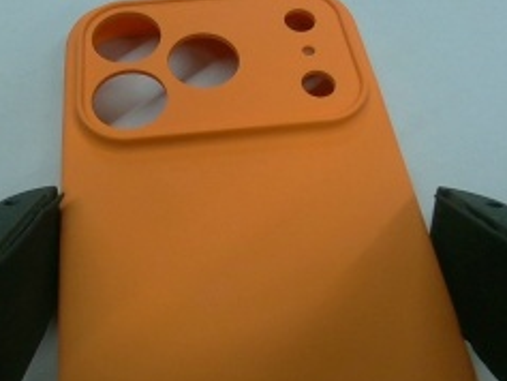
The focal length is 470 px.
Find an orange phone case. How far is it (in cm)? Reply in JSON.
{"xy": [259, 328], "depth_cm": 7.8}
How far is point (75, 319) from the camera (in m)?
0.079
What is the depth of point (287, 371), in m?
0.076
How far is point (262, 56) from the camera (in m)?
0.100
